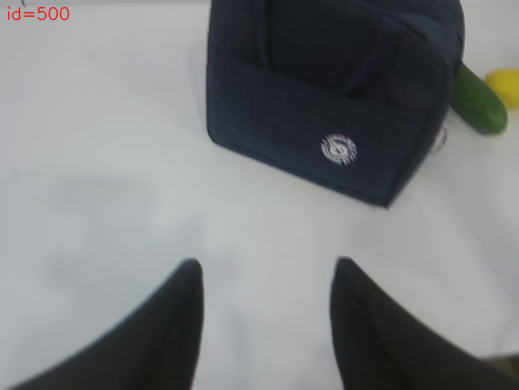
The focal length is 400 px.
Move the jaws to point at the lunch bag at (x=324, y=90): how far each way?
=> Right 52mm / up 23mm.
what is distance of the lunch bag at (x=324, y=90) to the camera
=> 343mm.
